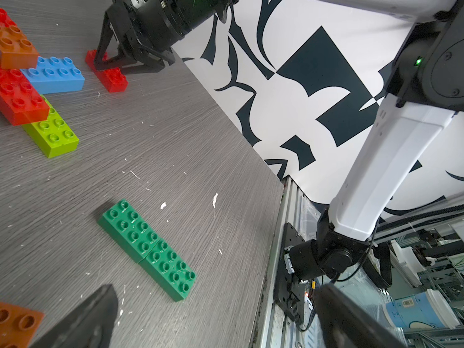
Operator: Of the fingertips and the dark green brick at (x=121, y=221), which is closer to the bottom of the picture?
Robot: the fingertips
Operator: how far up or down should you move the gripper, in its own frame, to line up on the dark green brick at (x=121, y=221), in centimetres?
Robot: 5.6 cm down
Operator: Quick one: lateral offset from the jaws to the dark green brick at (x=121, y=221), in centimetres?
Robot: 10.1 cm to the left
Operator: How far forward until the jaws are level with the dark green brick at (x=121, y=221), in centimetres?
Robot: ~12.4 cm
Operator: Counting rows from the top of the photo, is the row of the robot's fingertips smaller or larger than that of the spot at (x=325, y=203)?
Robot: larger
